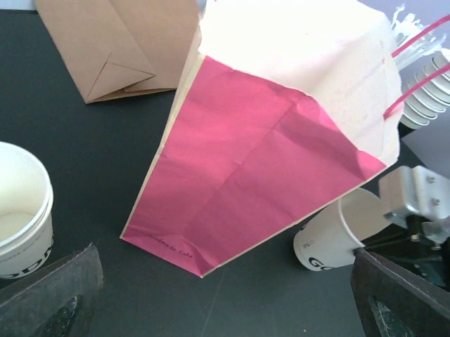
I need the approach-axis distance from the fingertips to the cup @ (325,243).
18.7cm
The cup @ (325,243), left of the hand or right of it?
right
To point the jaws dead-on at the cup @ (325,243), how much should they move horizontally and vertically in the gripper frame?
right 11.5cm; down 14.9cm
